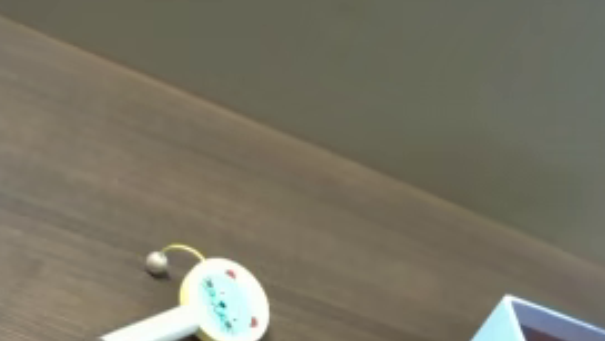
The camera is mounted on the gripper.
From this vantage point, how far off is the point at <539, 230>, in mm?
About 663 mm.
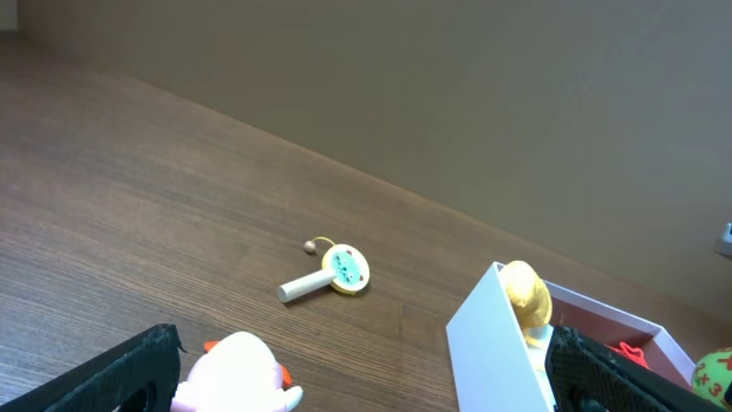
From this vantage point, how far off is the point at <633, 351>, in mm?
About 341 mm.
